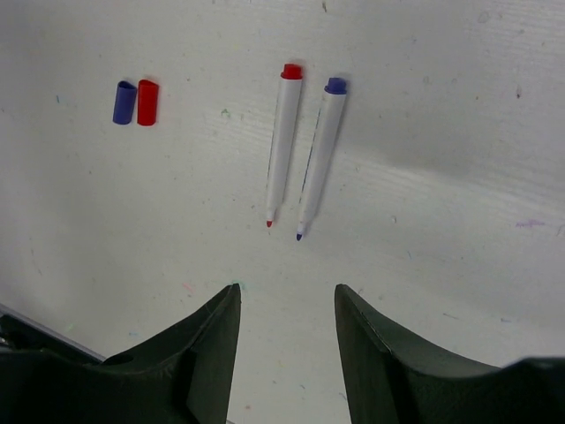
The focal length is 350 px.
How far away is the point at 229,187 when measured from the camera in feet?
0.847

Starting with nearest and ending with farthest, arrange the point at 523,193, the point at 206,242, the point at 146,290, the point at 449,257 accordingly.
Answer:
1. the point at 523,193
2. the point at 449,257
3. the point at 206,242
4. the point at 146,290

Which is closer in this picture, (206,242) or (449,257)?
(449,257)

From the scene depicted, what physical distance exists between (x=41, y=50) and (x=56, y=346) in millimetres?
417

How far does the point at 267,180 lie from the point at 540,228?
0.163 m

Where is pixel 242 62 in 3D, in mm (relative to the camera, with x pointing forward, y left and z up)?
(211, 29, 95)

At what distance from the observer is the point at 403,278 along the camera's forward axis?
0.239 metres

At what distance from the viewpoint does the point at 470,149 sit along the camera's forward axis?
0.612ft

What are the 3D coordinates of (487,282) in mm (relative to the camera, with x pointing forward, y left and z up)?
(217, -125, -41)

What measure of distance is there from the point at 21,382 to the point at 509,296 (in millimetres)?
248

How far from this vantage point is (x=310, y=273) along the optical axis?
0.878 feet

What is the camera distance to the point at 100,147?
289 mm

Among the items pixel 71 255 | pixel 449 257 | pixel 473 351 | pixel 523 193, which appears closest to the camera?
pixel 523 193

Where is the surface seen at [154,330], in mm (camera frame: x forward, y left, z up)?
(391, 152, -128)

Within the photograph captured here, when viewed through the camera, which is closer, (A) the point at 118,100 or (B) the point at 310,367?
(A) the point at 118,100

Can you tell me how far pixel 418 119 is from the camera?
0.189 m

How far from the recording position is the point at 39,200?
0.358 meters

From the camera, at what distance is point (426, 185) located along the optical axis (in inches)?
8.02

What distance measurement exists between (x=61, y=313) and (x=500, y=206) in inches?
20.42

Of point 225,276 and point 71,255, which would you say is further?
point 71,255

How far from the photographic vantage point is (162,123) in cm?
25.3

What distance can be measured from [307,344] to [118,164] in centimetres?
22.4

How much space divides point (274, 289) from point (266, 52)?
0.179 m
